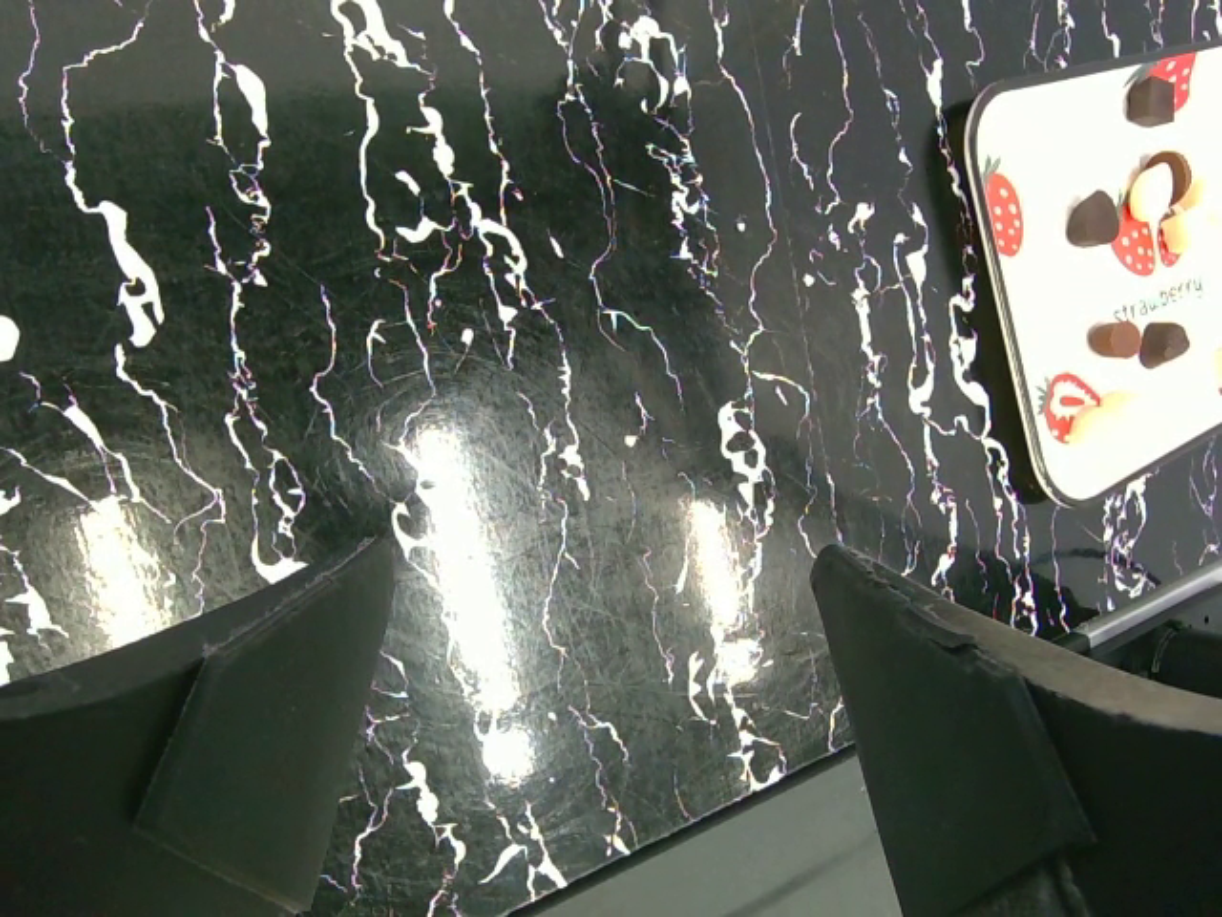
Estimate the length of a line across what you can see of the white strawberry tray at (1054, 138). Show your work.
True span: about 26.6 cm
Edges: (1087, 68), (1159, 461)
Span in the image = sqrt((1159 - 1087)^2 + (461 - 68)^2) = 400 px
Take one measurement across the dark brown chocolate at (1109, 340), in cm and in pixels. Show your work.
True span: about 3.3 cm
Edges: (1089, 340), (1140, 340)
Span in the image = 1140 - 1089 = 51 px
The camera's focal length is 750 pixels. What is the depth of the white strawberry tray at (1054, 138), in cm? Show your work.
Depth = focal length * true span / span in the image = 750 * 26.6 / 400 = 49.9 cm
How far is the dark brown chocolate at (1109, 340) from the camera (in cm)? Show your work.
Depth = focal length * true span / span in the image = 750 * 3.3 / 51 = 48.5 cm
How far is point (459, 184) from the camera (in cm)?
32.1
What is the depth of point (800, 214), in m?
0.396
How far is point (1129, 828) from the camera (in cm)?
6.1
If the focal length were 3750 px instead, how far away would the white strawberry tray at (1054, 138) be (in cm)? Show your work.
Depth = focal length * true span / span in the image = 3750 * 26.6 / 400 = 249.4 cm
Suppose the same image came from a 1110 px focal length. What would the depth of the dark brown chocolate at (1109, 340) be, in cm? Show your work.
Depth = focal length * true span / span in the image = 1110 * 3.3 / 51 = 71.8 cm
